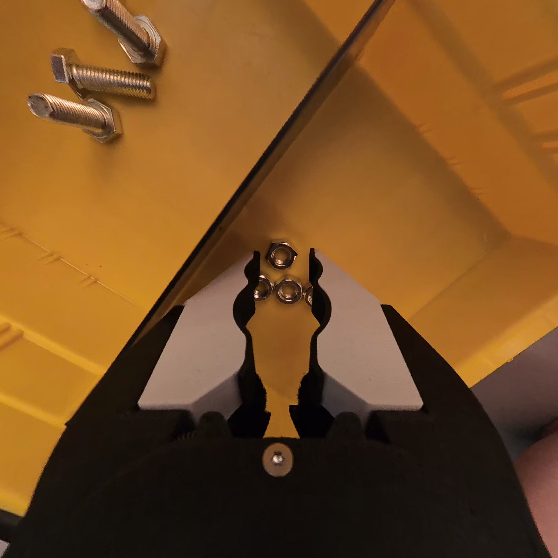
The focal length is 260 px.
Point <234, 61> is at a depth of 0.124 m.
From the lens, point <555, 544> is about 0.183 m away.
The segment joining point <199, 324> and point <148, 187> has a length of 0.099 m.
